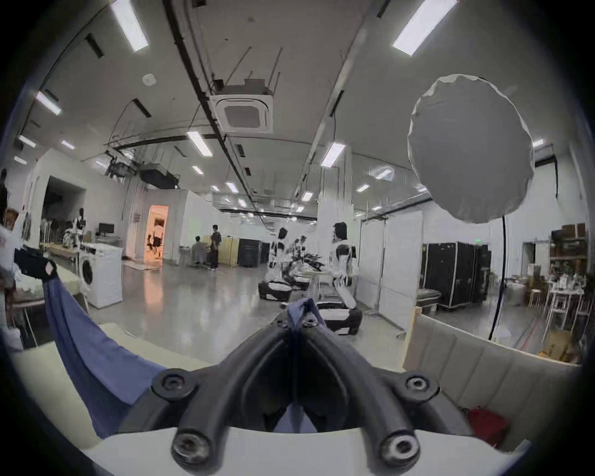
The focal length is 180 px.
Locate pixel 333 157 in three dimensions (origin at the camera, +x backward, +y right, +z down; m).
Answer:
(-3.968, 0.874, -1.970)

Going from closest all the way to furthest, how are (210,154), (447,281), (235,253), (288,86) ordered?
1. (447,281)
2. (288,86)
3. (210,154)
4. (235,253)

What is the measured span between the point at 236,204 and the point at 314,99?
18.966 ft

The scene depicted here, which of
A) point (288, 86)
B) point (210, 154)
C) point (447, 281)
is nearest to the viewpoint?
point (447, 281)

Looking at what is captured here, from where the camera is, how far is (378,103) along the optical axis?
348.5 cm

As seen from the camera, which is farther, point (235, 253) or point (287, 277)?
point (235, 253)

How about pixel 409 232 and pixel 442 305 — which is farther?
pixel 442 305

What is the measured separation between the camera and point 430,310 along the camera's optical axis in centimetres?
286.0

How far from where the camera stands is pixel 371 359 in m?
1.50

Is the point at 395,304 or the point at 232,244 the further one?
the point at 232,244

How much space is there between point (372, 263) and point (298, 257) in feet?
5.09

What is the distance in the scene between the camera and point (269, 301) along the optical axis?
350.8cm

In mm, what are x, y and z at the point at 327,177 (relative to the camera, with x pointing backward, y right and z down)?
(-5967, 1048, -2156)

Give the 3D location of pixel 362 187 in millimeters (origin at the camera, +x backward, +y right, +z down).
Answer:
(-7466, 2938, -2295)

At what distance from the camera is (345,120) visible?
4468 millimetres

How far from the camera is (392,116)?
12.497 ft

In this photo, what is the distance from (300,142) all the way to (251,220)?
4.05m

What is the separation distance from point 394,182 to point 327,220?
4.19 metres

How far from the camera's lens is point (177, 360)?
0.64 m

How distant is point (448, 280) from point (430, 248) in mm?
947

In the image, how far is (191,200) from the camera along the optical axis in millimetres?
6163

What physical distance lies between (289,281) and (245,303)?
4.550 feet

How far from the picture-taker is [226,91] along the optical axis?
6.497 feet
